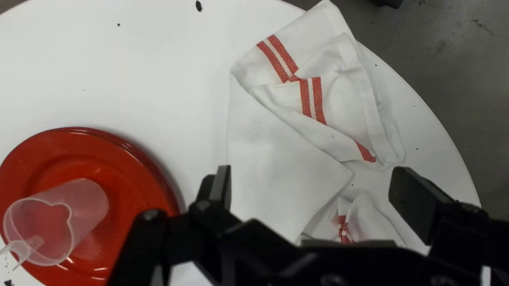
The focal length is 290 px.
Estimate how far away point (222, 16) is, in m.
0.341
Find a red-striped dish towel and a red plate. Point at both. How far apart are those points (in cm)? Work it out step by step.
Red-striped dish towel: pixel (306, 124), depth ≈ 35.8 cm
Red plate: pixel (64, 154), depth ≈ 37.8 cm
Offset across the image ≈ 31.2 cm
Depth offset = 37.8 − 35.8 = 2.0 cm
Distance = √(offset across the image² + depth offset²) = √(31.2² + 2.0²) = 31.3 cm
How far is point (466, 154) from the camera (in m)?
1.026
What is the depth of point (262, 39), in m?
0.342
